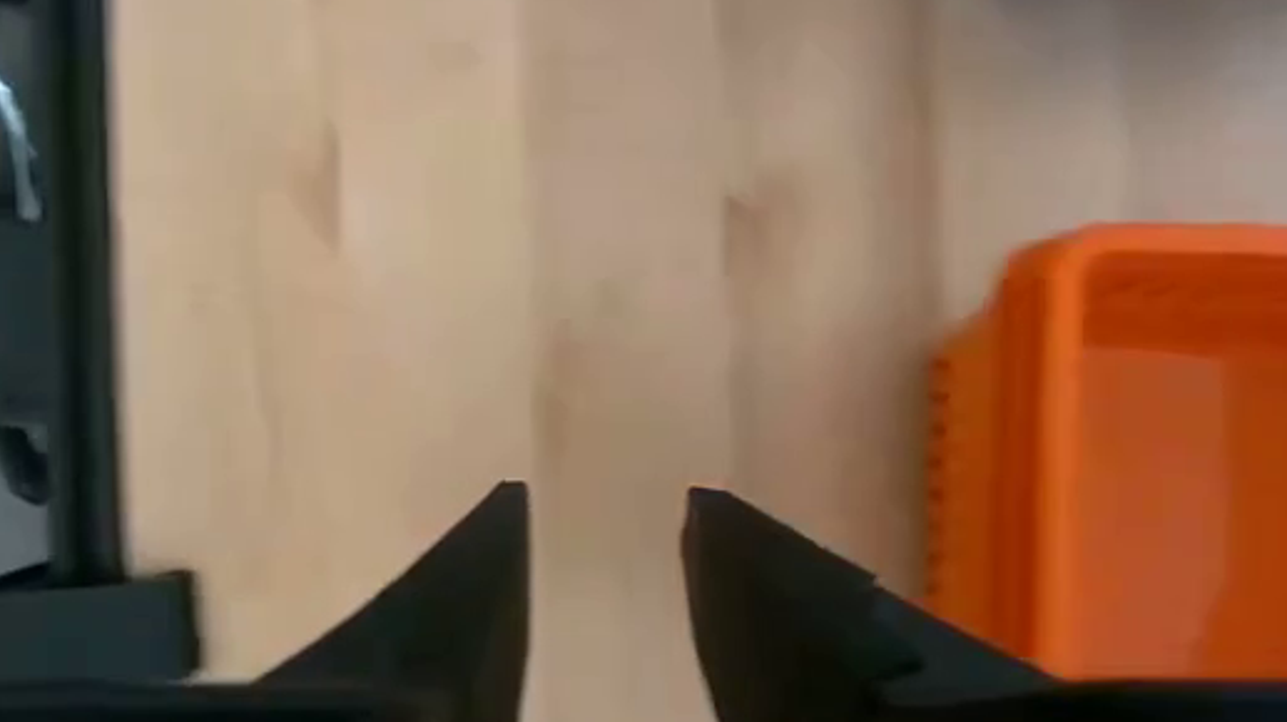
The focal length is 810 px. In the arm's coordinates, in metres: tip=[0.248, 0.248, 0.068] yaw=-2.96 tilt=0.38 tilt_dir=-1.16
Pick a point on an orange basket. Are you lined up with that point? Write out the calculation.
Orange basket: pixel (1133, 466)
Where the gripper would land: (617, 455)
Error right in the picture ≈ 0.117 m
Error up in the picture ≈ -0.002 m
Picture right, in the arm's axes = (cos(yaw), sin(yaw)) = (cos(-2.96), sin(-2.96)) = (-0.984, -0.181)
Picture up, in the arm's axes = (-sin(yaw), cos(yaw)) = (0.181, -0.984)
Move = error right · picture right + error up · picture up = 0.117 · (-0.984, -0.181) + (-0.002) · (0.181, -0.984) = (-0.115, -0.019) m
New position = tip + move = (0.248, 0.248) + (-0.115, -0.019) = (0.133, 0.229) m
Length of the move = √((-0.115)² + (-0.019)²) = 0.117 m
Lined up (within 0.02 m)? 0.117 ≥ 0.02, so no
